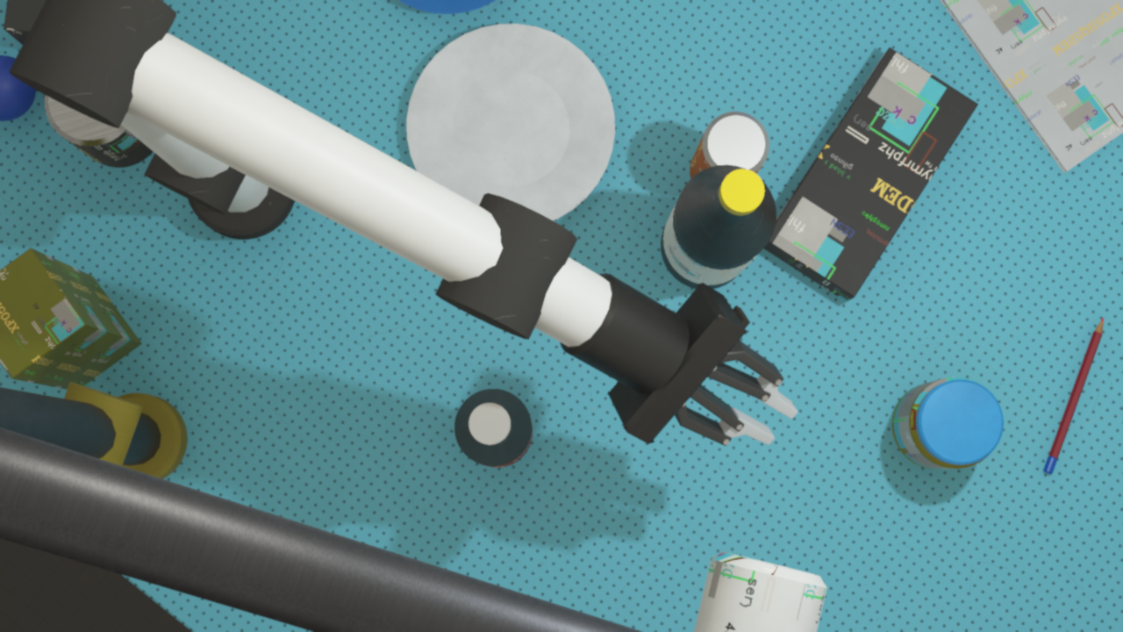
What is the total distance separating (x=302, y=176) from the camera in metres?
1.12

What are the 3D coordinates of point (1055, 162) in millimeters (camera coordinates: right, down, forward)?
(425, -132, 1586)

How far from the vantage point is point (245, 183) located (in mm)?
1454

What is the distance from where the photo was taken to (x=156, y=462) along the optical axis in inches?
59.86

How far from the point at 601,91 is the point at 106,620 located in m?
1.22

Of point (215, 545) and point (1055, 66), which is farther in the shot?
point (1055, 66)

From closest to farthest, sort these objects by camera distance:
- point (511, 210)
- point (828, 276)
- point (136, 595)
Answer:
point (511, 210), point (828, 276), point (136, 595)

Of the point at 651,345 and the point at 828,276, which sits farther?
the point at 828,276

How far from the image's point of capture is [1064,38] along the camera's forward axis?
1586mm

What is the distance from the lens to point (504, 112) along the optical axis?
158.1cm

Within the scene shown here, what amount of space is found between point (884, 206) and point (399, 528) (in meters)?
0.49

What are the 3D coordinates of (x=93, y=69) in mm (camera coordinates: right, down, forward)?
(-263, -138, 1035)

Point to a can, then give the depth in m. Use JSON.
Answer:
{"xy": [732, 143], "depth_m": 1.449}

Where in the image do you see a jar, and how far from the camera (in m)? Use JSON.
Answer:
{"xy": [947, 424], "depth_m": 1.460}

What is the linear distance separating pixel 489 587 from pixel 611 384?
72.0 cm

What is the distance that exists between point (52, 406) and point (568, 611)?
486mm

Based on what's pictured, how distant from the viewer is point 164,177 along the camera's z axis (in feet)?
4.48

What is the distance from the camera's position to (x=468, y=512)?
1554mm

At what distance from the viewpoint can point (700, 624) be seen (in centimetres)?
116.8
